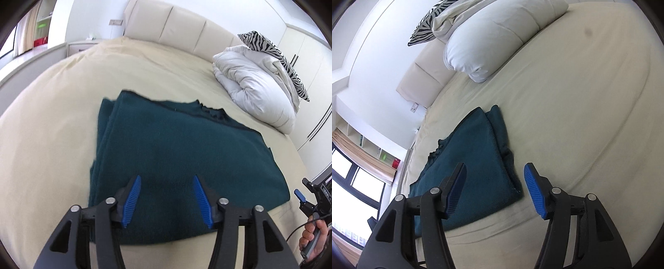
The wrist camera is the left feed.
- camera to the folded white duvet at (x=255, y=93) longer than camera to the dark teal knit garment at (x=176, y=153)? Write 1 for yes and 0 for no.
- 1
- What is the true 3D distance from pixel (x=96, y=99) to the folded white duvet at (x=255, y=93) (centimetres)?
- ~58.3 centimetres.
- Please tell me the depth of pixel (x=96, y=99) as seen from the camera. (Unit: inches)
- ~8.5 inches.
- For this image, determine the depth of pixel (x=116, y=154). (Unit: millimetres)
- ~144 millimetres.
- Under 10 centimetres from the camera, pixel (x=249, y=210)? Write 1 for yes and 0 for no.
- 1
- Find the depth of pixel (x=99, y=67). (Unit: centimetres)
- ~31.5 centimetres.
